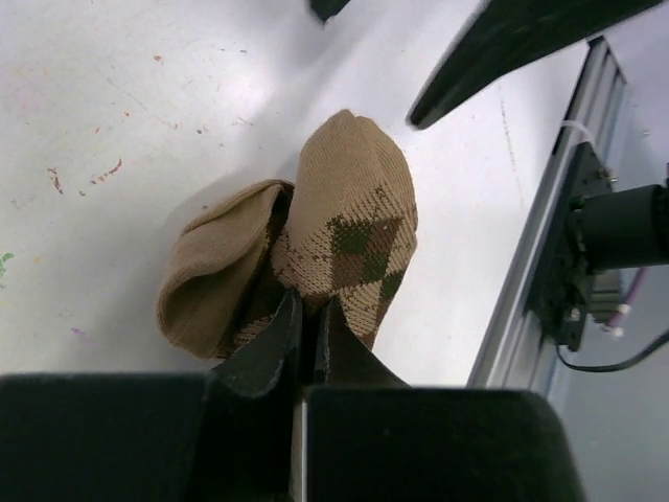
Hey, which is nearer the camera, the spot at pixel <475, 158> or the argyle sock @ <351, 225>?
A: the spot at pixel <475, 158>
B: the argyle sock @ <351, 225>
B
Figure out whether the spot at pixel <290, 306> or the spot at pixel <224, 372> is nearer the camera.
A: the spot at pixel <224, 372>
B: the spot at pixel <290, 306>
A
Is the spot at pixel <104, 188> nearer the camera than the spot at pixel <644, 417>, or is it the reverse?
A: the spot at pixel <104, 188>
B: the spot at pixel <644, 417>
A
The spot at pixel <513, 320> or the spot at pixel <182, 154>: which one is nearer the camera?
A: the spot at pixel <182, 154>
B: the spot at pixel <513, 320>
A
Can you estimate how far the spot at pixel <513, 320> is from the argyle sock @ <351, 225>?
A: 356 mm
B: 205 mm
B
